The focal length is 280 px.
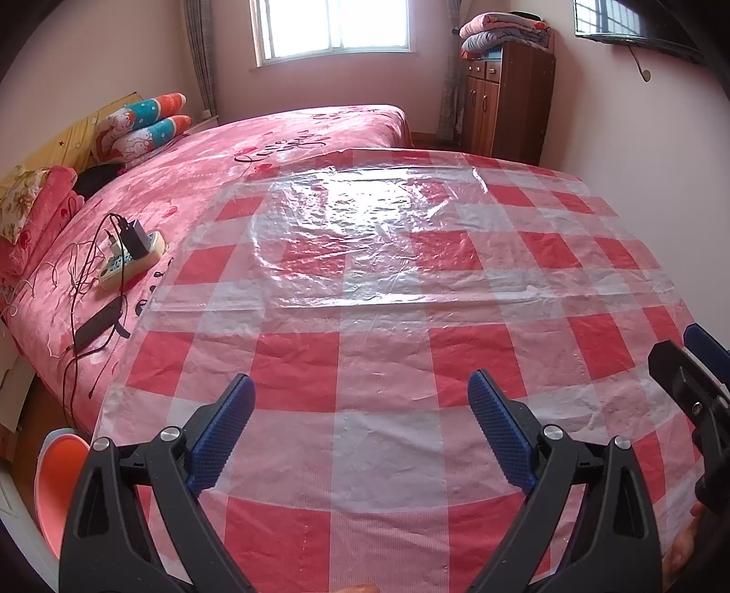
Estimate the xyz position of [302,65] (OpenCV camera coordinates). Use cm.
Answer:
(-52.5, -209.8, 183.3)

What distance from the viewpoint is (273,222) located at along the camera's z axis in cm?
28.3

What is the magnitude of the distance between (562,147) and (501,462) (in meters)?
1.522

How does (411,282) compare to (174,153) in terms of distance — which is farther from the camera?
(174,153)

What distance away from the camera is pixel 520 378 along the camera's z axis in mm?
147

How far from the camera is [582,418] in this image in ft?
0.397

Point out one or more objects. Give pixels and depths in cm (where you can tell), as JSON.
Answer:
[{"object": "red-and-white checked plastic cloth", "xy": [388, 347], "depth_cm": 17.2}, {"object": "pink bed", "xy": [274, 151], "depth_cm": 75.0}, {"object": "orange bin", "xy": [59, 484]}]

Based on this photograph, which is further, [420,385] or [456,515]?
[420,385]

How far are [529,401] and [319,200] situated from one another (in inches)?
11.30

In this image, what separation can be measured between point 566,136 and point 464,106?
115.6 cm

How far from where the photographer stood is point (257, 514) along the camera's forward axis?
10.5cm

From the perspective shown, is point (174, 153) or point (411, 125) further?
point (411, 125)

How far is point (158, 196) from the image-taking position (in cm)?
68.7

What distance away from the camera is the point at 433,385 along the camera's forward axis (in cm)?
15.2

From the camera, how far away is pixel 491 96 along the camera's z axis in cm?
114.0

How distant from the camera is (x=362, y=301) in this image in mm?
199

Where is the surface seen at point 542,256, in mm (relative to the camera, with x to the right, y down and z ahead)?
(170, -39, 221)

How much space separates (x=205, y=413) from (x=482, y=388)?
0.333ft
